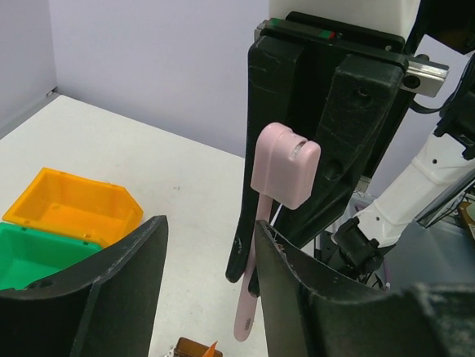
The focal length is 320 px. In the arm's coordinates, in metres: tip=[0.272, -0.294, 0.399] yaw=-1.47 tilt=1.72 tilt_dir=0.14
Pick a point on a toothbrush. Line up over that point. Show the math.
Toothbrush: pixel (275, 185)
Going straight down, the gripper lands: below the picture
Gap right in the picture: about 0.017 m
Gap up in the picture: about -0.008 m (as if seen from straight overhead; perspective puts the point's pixel above the landing spot)
Picture right, in the arm's axes = (cos(yaw), sin(yaw)) = (cos(-1.47), sin(-1.47)) = (0.101, -0.995)
Picture up, in the arm's axes = (-sin(yaw), cos(yaw)) = (0.995, 0.101)
Move = gap right * picture right + gap up * picture up = 0.017 * (0.101, -0.995) + (-0.008) * (0.995, 0.101) = (-0.006, -0.018) m
Target = tip + move = (0.272, -0.294) + (-0.006, -0.018) = (0.266, -0.312) m
Length of the move = sqrt((-0.006)^2 + (-0.018)^2) = 0.019 m
Lined up already (within 0.02 m)? 0.019 < 0.02, so yes
